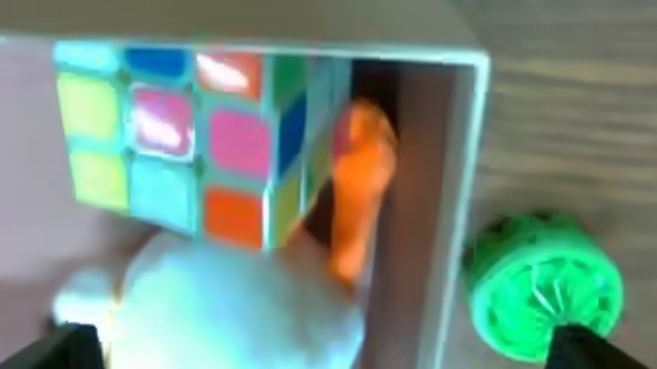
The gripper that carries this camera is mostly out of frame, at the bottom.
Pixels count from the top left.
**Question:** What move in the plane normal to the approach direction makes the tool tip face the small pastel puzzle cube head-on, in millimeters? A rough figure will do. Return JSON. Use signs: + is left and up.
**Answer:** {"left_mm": 26, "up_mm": 12}

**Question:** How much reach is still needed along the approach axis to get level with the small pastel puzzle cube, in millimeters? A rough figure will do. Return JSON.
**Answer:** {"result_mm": 61}

